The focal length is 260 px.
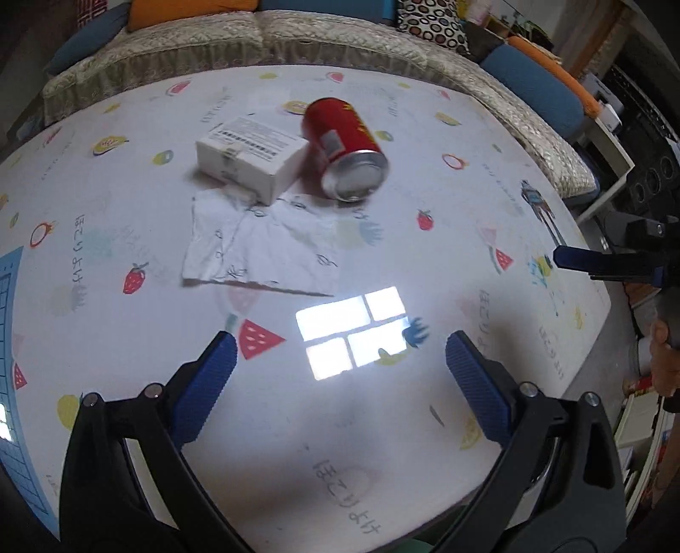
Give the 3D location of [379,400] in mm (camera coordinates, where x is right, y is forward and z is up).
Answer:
(28, 178, -102)

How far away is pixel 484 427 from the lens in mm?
68

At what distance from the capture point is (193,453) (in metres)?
0.125

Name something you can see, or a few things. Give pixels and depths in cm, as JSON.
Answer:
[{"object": "table", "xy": [128, 204], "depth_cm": 19.3}, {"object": "white box", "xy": [250, 157], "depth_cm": 19.8}, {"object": "crumpled paper", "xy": [264, 247], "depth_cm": 21.1}, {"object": "red can", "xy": [344, 148], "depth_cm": 20.2}]

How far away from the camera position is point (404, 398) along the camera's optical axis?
0.599 feet

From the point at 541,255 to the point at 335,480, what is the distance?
1.301 feet

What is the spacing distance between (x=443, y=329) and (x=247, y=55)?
106.5 centimetres

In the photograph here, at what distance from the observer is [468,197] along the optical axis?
12.55 inches

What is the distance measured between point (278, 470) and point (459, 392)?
6.32 inches

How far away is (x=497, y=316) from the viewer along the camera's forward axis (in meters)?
0.241

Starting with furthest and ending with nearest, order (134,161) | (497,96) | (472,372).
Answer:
(497,96)
(134,161)
(472,372)

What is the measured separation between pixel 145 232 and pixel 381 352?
23.1 cm

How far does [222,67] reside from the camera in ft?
2.293

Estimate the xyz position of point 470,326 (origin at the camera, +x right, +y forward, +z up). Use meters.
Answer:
(0.124, 0.227, -0.059)

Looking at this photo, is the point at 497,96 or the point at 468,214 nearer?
the point at 468,214

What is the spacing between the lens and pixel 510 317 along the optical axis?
245 millimetres

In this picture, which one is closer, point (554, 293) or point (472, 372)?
point (472, 372)

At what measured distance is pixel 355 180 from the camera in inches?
8.75
